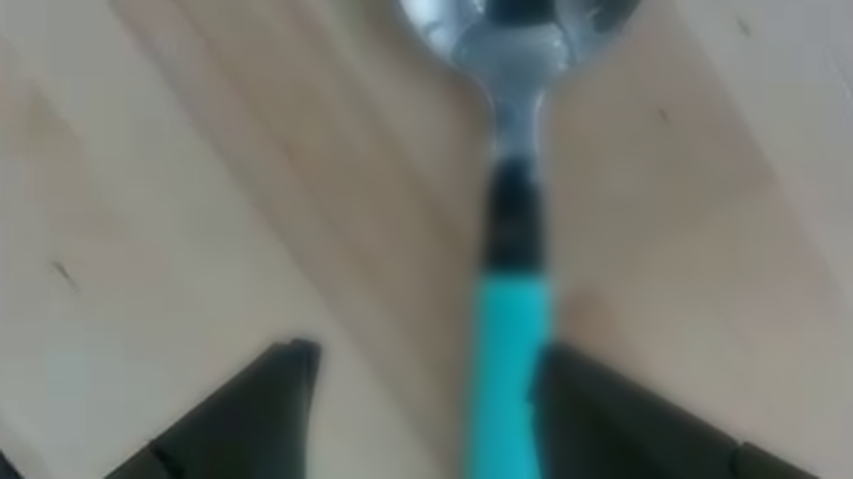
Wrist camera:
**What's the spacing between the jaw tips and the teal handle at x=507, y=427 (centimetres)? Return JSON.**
{"answer_cm": 2.5}

